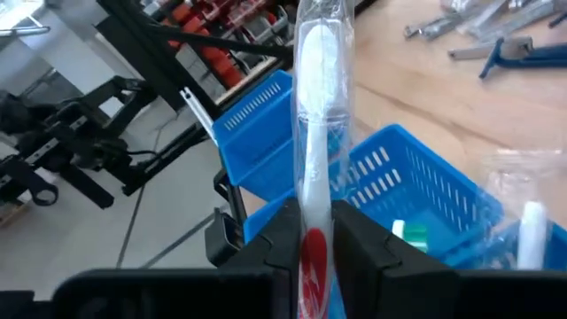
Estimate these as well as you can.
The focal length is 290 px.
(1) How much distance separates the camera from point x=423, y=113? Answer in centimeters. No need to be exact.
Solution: Estimated at 31 cm.
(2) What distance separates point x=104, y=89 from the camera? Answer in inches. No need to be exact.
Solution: Close to 27 in.
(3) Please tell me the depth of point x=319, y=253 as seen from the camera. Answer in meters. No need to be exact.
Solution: Looks like 0.10 m.
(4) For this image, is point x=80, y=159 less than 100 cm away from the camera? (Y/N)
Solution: Y
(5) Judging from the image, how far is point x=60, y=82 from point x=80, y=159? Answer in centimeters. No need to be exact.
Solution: They're about 485 cm apart.
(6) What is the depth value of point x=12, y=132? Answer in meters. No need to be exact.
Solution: Depth: 0.49 m.
